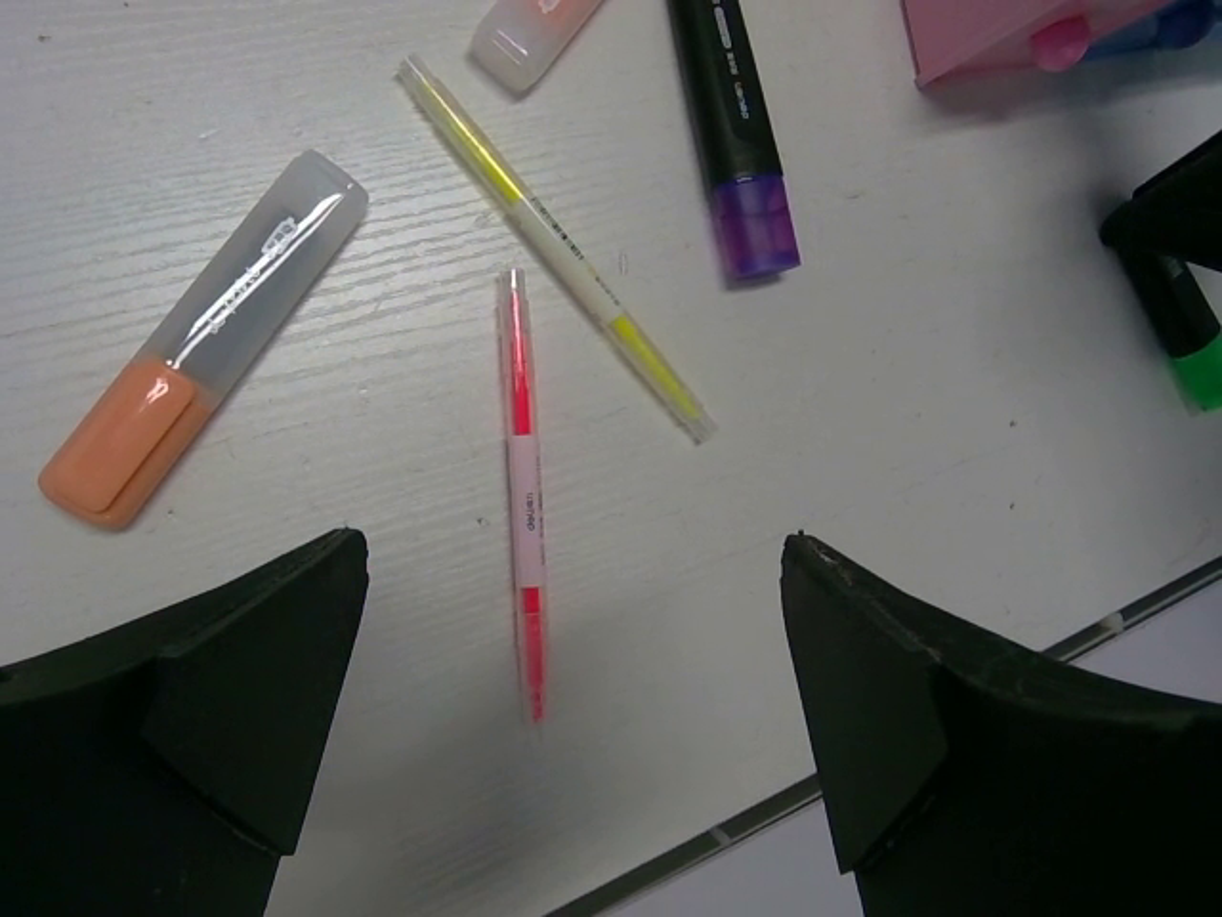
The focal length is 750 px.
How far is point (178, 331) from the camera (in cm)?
19.8
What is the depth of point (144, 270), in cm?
20.5
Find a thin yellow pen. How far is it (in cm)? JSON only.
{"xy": [554, 249], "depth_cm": 24.1}
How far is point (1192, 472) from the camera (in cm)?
36.0
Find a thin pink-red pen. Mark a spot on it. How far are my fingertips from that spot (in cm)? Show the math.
Where the fingertips would meet: pixel (569, 550), depth ~ 14.9 cm
Thin pink-red pen: pixel (520, 516), depth ~ 23.9 cm
Forward = object depth - fingertip depth = 23.9 - 14.9 = 9.0 cm
Right of the fingertips ~ -1.9 cm
Down from the fingertips ~ -0.1 cm
Total distance = sqrt(forward**2 + right**2 + down**2) = sqrt(9.0**2 + (-1.9)**2 + (-0.1)**2) = 9.2 cm
